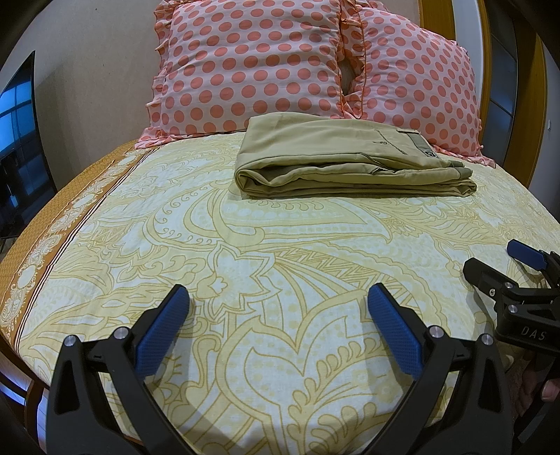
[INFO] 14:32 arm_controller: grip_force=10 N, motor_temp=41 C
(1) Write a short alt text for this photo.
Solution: Blue-tipped black grippers reach over a patterned bed with a folded garment and two polka-dot pillows.
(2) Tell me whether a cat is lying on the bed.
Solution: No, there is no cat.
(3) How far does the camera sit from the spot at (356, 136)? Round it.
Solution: Approx. 30 centimetres.
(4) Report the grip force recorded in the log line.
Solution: The recorded grip force is 10 N.
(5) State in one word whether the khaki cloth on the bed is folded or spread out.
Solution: Folded
